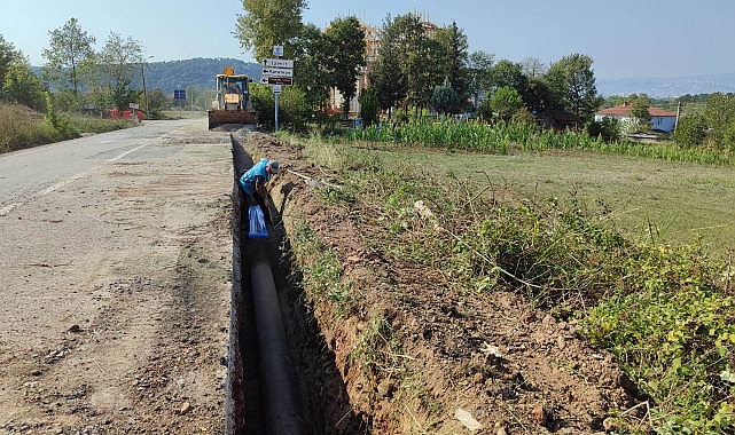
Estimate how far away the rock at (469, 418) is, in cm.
255.7
